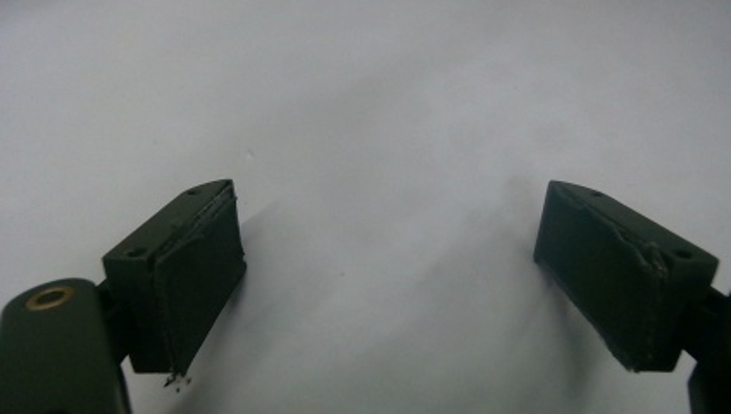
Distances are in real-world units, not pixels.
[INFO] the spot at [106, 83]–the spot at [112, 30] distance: 26 mm
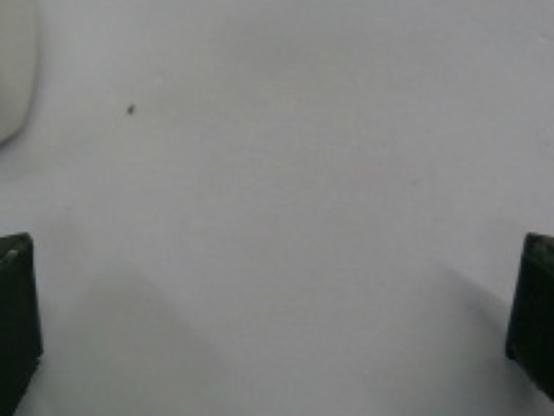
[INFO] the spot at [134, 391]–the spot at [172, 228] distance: 33 mm
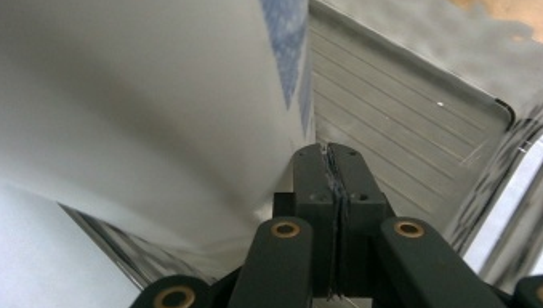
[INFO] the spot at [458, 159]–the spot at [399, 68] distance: 56 mm
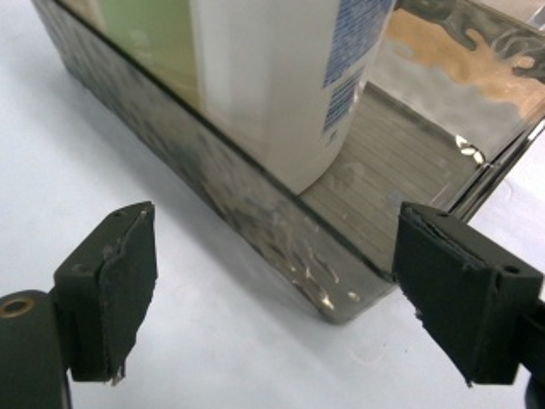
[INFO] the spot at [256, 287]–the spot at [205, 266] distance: 29 mm
